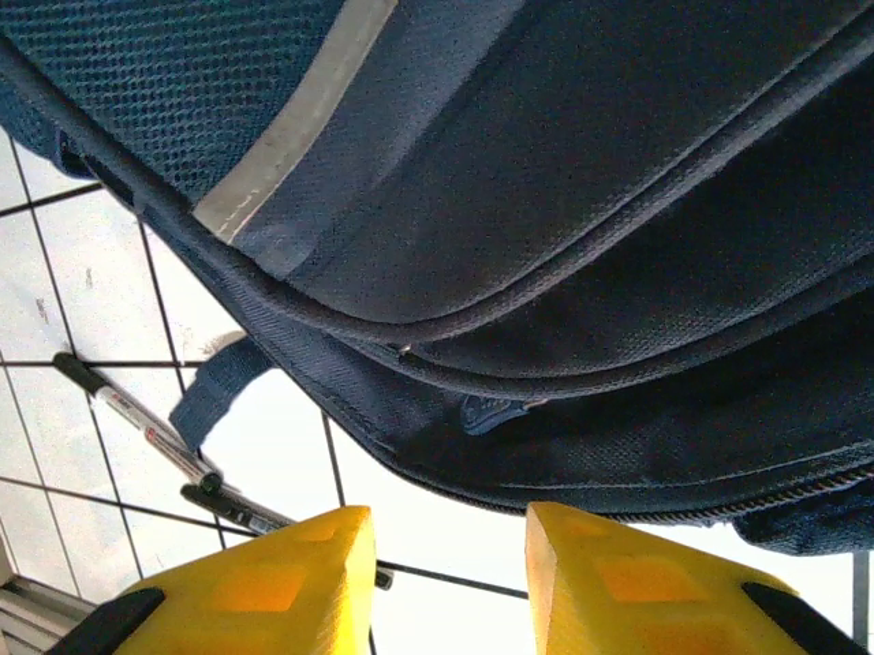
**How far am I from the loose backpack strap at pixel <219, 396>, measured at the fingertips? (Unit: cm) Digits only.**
21.6

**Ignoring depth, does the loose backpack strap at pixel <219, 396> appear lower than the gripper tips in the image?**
no

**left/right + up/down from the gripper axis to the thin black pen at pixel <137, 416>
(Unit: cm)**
left by 18.0 / down by 11.3

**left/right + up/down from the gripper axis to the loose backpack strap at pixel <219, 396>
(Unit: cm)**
left by 11.4 / down by 8.0

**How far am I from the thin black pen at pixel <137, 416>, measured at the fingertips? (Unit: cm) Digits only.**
28.6

